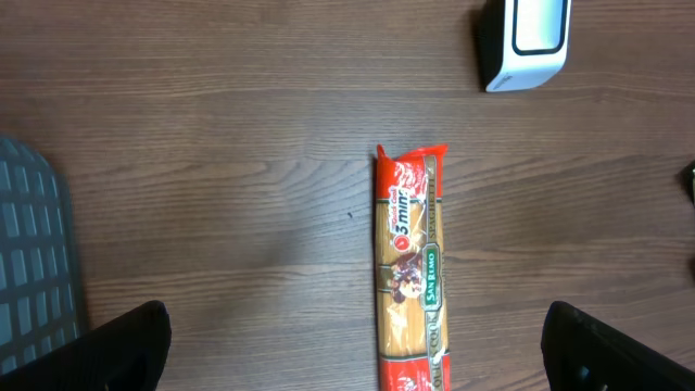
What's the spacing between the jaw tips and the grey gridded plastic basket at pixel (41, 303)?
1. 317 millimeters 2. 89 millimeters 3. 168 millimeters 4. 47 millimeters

1. 317 millimeters

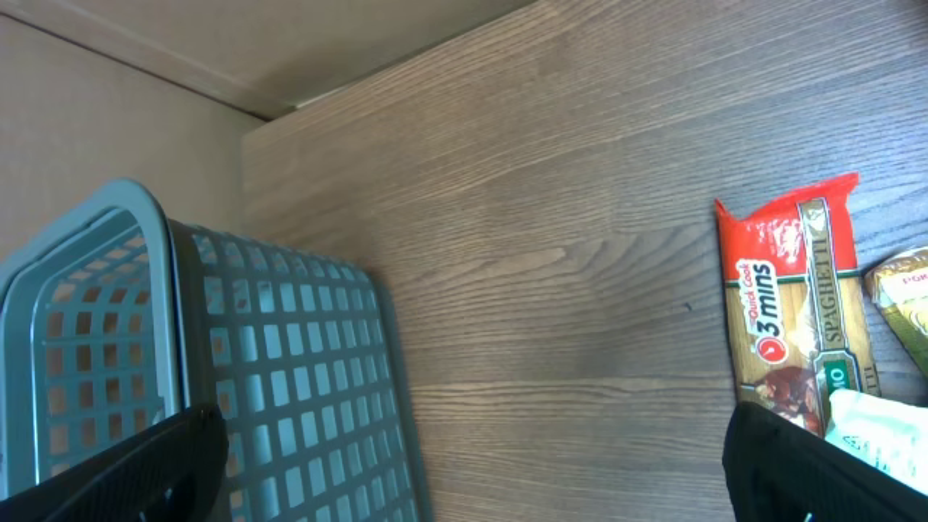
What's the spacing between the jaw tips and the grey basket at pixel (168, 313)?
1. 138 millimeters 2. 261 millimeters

2. 261 millimeters

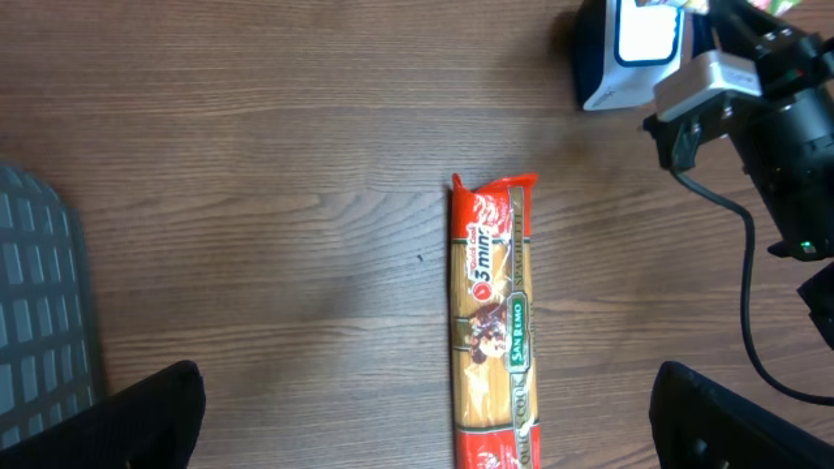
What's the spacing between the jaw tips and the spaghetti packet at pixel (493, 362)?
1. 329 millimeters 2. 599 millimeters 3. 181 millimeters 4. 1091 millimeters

1. 329 millimeters

